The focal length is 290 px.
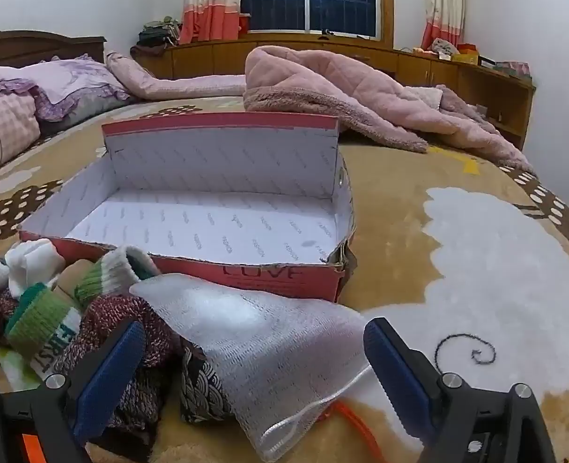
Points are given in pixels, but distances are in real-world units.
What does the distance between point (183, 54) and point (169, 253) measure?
2.481 meters

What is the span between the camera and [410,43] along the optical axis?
2082 millimetres

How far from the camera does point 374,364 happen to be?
96 millimetres

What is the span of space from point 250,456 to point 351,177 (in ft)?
1.068

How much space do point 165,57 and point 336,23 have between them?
1.630 m

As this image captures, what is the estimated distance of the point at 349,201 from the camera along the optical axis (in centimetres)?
20.7

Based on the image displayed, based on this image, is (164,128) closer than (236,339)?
No

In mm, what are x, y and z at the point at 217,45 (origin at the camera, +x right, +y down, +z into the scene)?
(-511, -1541, 1984)

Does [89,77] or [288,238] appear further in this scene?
[89,77]

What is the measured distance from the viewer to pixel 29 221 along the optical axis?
0.193m

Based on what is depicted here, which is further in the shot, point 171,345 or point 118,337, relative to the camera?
point 171,345

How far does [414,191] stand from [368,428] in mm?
292

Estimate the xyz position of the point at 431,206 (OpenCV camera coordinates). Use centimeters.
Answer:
(17.3, -3.0, 30.7)

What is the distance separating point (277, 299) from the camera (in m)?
0.140

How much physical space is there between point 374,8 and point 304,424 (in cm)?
312.1

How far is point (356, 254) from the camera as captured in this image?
9.05 inches

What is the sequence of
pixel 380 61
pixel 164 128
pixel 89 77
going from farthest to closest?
pixel 380 61 → pixel 89 77 → pixel 164 128

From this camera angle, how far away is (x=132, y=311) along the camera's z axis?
119 millimetres

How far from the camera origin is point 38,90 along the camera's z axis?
2.077 feet

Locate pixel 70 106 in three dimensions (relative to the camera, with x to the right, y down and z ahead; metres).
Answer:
(-0.767, -0.474, 0.768)

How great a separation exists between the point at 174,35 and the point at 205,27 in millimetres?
329

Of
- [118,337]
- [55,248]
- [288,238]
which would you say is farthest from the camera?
[288,238]

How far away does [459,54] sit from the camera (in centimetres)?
175.2
